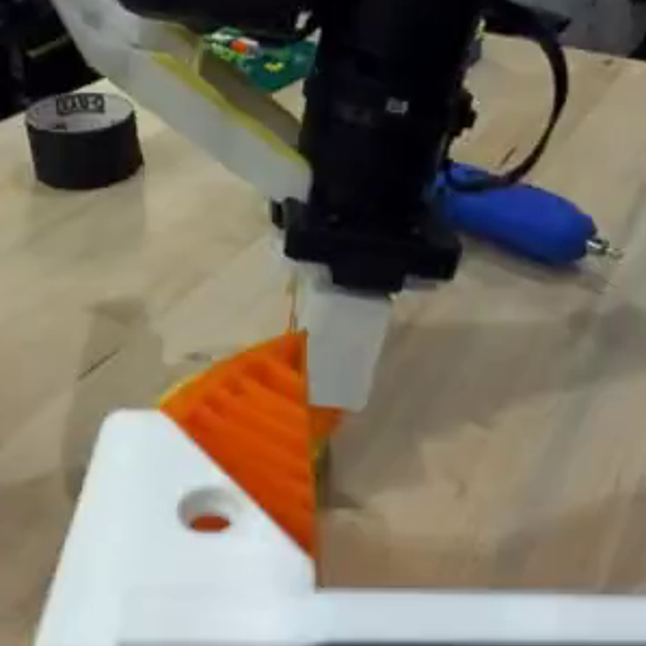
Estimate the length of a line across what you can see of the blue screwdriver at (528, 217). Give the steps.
True size: about 4.6 cm
Edges: (515, 254), (539, 189)
Size in pixels = sqrt((539 - 515)^2 + (254 - 189)^2) = 69 px
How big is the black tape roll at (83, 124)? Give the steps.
True size: about 8.1 cm
Edges: (33, 148), (137, 132)
Size in pixels = sqrt((137 - 33)^2 + (148 - 132)^2) = 105 px
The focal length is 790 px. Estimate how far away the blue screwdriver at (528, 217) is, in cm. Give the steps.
Depth = focal length * true size / size in pixels = 790 * 4.6 / 69 = 52.7 cm
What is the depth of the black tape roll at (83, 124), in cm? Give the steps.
Depth = focal length * true size / size in pixels = 790 * 8.1 / 105 = 60.9 cm
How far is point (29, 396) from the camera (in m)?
0.424
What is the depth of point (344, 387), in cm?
31.9
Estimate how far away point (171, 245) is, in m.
0.553
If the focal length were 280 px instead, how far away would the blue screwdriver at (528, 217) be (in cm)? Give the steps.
Depth = focal length * true size / size in pixels = 280 * 4.6 / 69 = 18.7 cm
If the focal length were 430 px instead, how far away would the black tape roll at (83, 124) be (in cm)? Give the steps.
Depth = focal length * true size / size in pixels = 430 * 8.1 / 105 = 33.2 cm
